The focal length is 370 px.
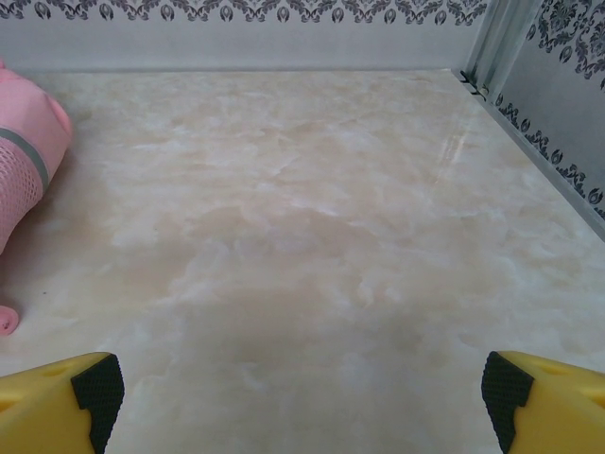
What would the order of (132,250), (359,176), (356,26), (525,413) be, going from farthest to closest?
(356,26) > (359,176) > (132,250) > (525,413)

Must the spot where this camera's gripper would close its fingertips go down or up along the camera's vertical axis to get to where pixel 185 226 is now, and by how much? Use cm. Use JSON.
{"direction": "up", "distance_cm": 3.8}

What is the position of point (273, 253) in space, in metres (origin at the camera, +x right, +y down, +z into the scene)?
(-0.018, 0.014, 0.226)

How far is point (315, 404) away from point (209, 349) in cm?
5.7

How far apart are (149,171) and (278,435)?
20.0cm

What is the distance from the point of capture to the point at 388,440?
0.521 ft

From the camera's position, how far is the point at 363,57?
43.9cm

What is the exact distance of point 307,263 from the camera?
222 millimetres

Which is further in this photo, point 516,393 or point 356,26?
point 356,26

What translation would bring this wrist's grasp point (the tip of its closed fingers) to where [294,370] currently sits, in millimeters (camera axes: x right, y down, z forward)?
(-5, 31, 84)

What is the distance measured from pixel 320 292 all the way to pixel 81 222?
15.7 centimetres

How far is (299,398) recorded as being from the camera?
0.553 feet

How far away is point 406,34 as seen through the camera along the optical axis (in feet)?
1.41

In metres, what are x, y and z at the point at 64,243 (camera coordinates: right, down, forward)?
(-0.143, 0.007, 0.221)

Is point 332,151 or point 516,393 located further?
point 332,151

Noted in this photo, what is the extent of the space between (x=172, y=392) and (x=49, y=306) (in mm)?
84

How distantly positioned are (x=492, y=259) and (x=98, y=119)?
32.3 centimetres

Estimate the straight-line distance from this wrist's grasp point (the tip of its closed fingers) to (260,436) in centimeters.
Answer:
8.4

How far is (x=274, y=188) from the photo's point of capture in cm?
26.6

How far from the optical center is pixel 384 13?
1.347 feet

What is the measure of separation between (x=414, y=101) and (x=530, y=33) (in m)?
0.17

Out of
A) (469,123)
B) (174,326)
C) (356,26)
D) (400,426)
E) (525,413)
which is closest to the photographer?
(525,413)

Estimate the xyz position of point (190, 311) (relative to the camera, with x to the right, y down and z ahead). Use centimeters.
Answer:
(-5.9, 4.2, 19.6)

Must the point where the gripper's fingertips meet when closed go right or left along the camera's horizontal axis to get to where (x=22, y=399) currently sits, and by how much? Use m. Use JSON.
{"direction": "left", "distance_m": 0.052}

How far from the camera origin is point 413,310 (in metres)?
0.20

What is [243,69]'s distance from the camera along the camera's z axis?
428mm

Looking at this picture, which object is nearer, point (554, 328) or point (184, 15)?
point (554, 328)
